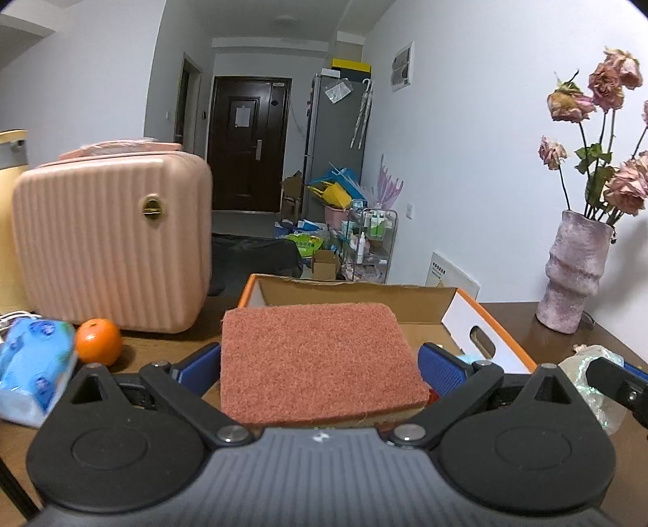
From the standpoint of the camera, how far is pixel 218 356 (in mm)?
130

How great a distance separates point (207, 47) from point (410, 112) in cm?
320.5

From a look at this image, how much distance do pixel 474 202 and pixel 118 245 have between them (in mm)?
1240

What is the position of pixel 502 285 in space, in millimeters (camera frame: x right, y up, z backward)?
(648, -53, -955)

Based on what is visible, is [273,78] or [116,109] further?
[273,78]

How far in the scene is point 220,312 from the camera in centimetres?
44.9

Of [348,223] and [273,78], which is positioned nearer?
[348,223]

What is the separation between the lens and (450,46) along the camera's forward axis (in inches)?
45.78

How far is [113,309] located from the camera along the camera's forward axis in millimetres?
325

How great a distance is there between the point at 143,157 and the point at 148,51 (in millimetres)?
2537

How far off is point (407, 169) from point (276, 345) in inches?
74.58

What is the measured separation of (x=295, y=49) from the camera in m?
3.494

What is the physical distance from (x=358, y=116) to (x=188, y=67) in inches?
83.45

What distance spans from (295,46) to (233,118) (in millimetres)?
1414

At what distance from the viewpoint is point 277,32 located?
3.104 m

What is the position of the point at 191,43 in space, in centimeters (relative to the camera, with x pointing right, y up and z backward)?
(-148.6, 257.9, -247.9)

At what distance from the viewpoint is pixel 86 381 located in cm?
7.1

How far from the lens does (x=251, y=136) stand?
13.464ft

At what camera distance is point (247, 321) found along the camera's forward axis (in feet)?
0.479

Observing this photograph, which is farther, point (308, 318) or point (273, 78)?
point (273, 78)

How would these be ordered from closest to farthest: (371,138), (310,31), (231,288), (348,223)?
(231,288) < (348,223) < (371,138) < (310,31)

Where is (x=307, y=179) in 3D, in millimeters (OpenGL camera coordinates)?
(-147, 873, -2811)

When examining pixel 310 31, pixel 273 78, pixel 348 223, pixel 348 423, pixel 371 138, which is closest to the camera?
pixel 348 423
